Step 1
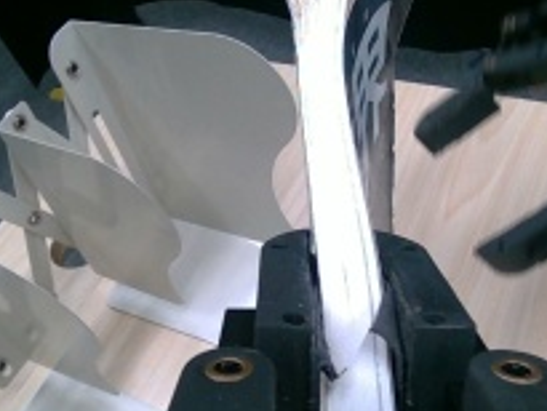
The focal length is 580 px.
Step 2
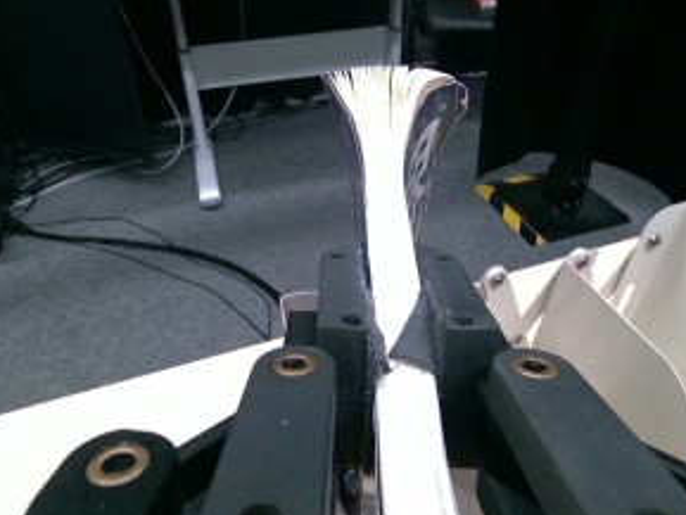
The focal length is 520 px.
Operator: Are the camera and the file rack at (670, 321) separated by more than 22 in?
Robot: No
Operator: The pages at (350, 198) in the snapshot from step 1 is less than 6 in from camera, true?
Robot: Yes
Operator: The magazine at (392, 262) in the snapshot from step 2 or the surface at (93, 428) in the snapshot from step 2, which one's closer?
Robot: The magazine at (392, 262) in the snapshot from step 2
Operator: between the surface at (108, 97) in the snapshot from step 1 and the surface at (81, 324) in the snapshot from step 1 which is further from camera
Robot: The surface at (108, 97) in the snapshot from step 1
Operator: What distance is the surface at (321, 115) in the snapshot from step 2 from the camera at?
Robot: Roughly 87.7 in
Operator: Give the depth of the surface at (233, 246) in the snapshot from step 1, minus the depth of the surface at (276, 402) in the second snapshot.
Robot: 14.2 in
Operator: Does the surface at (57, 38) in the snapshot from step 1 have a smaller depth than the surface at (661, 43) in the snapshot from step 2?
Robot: Yes
